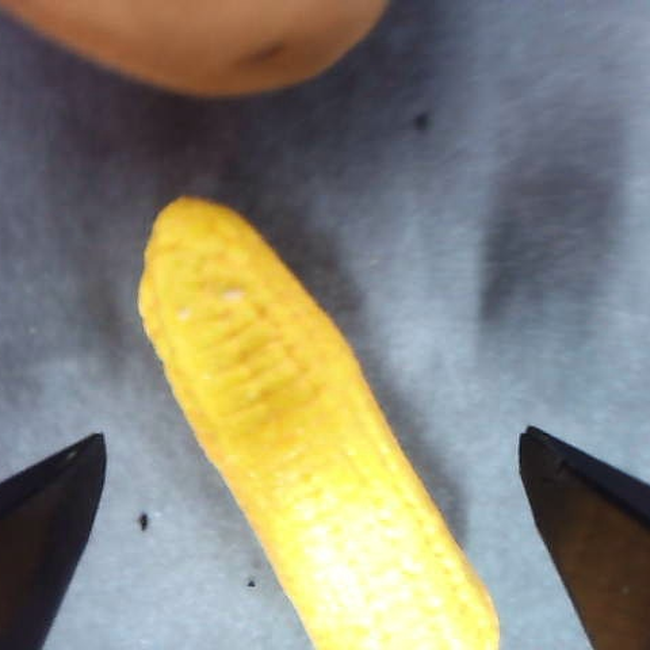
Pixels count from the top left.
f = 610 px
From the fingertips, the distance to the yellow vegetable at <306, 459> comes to 0.9 centimetres.
